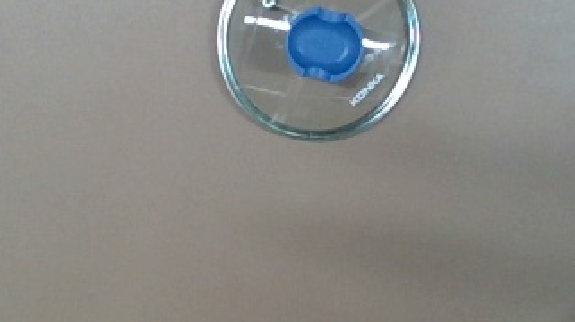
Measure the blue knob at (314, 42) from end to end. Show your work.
True span ≈ 6.1 cm
Opposite edges: (287, 36), (362, 53)
Apparent span = sqrt((362 - 287)^2 + (53 - 36)^2) = 77 px
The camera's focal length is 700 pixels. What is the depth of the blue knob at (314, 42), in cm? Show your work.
Distance from the camera = focal length * true span / apparent span = 700 * 6.1 / 77 = 55.5 cm
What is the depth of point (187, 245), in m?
0.64
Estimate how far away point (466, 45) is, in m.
0.60
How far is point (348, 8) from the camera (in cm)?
59.7
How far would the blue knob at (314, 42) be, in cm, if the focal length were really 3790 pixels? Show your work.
Distance from the camera = focal length * true span / apparent span = 3790 * 6.1 / 77 = 300.2 cm
